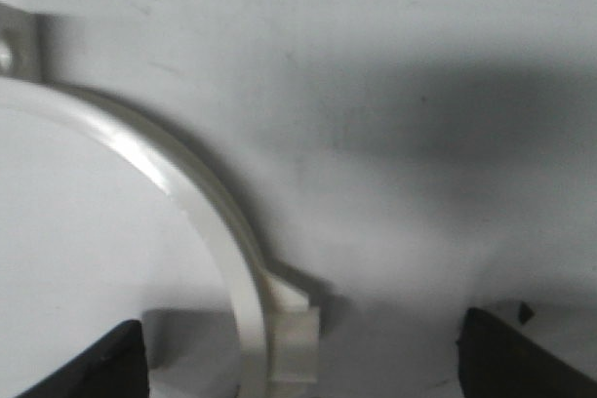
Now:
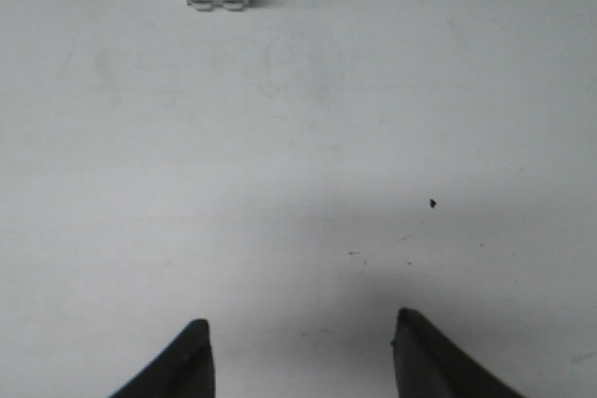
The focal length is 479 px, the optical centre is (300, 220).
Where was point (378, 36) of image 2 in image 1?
out of view
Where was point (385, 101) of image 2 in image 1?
[432, 38]
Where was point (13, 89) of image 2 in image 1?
out of view
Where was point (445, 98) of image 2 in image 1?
[593, 38]
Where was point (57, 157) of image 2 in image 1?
out of view
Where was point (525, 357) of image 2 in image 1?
out of view
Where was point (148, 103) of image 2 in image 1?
out of view
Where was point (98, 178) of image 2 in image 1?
out of view
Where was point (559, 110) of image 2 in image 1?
out of view
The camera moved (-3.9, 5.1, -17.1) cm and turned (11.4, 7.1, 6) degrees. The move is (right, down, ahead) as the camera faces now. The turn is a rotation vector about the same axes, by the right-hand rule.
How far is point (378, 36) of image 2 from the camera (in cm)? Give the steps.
Same point in image 1: out of view, so can't triangulate
Estimated depth ≈ 29.6 cm
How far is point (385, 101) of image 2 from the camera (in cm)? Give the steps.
Same point in image 1: (432, 38)
Lens distortion: small
Corrected for the turn = (432, 38) rotated by (-11.4, -7.1, -6) degrees = (351, 135)
Disparity in x = 351 - 385 = -34 px
Pixels from centre = 351 - 300 = 51 px
Depth = (focal length * move right - pixels from centre * move ahead) / disparity = (479 * (-3.9) - 51 * (-17.1)) / (-34) = (-1868.1 - (-872.1)) / (-34) = -996 / (-34) = 29.3 cm
